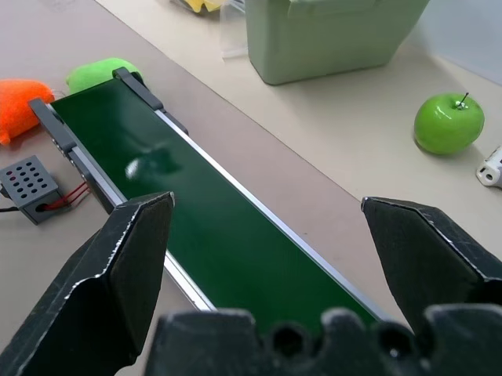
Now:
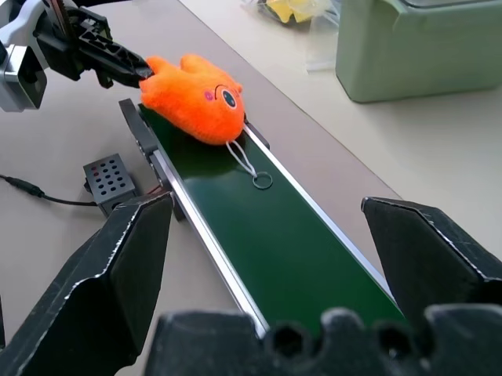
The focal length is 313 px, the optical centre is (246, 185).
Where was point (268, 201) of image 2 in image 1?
[191, 183]
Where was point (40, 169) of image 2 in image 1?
out of view
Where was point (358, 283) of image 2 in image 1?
[276, 242]
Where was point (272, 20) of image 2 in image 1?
[184, 10]
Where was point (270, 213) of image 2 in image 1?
[194, 193]
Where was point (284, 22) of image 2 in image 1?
[196, 11]
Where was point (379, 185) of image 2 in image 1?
[294, 158]
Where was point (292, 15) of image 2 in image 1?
[203, 4]
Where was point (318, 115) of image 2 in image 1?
[236, 100]
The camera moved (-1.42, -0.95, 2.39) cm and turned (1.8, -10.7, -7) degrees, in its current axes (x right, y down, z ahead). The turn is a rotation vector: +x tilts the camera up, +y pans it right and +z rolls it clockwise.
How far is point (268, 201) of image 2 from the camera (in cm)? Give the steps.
In image 1: (191, 183)
Lens distortion: small
Without the rotation = (191, 183) rotated by (-1.8, 10.7, 7) degrees = (250, 190)
Parallax in x = 250 - 268 = -18 px
Pixels from centre = 250 - 246 = 4 px
Depth = (focal length · move right - pixels from centre · move ahead) / parallax = (313 · (-1.42) - 4 · 2.39) / (-18) = (-444.46 - 9.56) / (-18) = -454.02 / (-18) = 25.2 cm
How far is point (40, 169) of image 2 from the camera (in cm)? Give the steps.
In image 1: out of view, so can't triangulate
Estimated depth ≈ 35.8 cm
